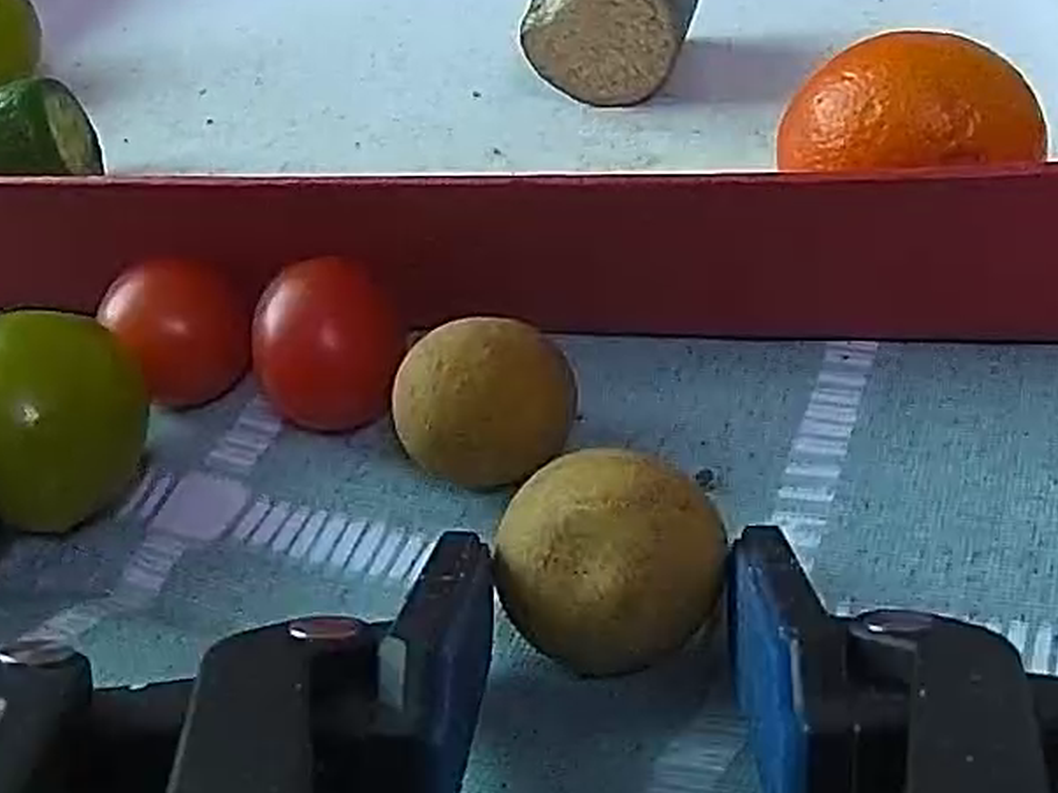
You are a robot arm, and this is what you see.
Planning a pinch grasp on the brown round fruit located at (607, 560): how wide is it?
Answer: My estimate is 2.5 cm.
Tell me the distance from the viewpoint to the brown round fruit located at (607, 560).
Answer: Close to 13.6 cm.
